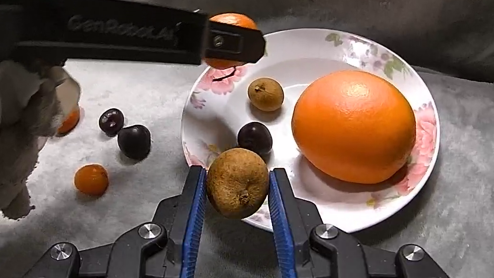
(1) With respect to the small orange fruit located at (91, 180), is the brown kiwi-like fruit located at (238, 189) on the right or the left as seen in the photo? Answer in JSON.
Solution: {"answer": "right"}
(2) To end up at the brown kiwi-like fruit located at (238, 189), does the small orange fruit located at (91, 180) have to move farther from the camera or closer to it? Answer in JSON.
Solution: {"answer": "closer"}
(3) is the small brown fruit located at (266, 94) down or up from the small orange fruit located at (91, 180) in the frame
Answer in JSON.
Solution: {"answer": "up"}
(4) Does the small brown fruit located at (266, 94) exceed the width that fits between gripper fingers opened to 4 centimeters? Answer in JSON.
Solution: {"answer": false}
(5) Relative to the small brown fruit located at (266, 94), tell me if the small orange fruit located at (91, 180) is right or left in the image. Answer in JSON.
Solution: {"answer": "left"}
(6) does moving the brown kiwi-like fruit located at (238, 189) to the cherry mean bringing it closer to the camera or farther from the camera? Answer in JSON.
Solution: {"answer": "farther"}
